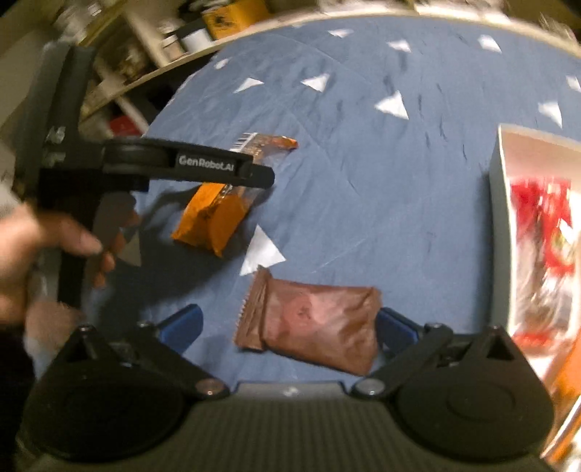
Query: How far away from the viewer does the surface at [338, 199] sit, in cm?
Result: 21.5 centimeters.
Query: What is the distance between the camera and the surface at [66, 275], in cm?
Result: 13.6 centimeters.
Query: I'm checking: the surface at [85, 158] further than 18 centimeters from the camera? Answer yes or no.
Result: No.
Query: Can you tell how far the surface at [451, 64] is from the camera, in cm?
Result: 24.1 centimeters.
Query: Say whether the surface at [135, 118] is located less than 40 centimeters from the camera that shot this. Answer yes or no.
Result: No.
